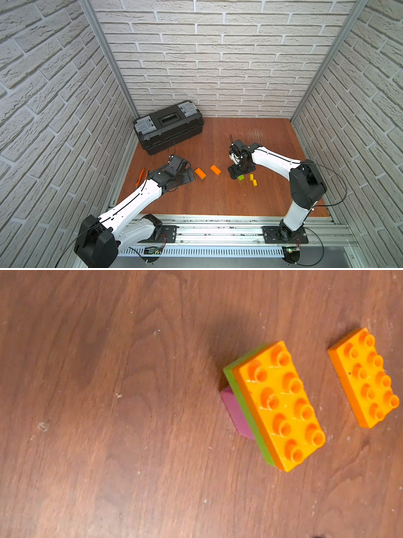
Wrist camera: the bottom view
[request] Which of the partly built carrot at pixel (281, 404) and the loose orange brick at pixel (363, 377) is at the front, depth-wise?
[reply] partly built carrot
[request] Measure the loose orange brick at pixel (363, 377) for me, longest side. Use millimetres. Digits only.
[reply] 64
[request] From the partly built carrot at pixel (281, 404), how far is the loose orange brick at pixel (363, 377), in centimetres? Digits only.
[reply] 9.4
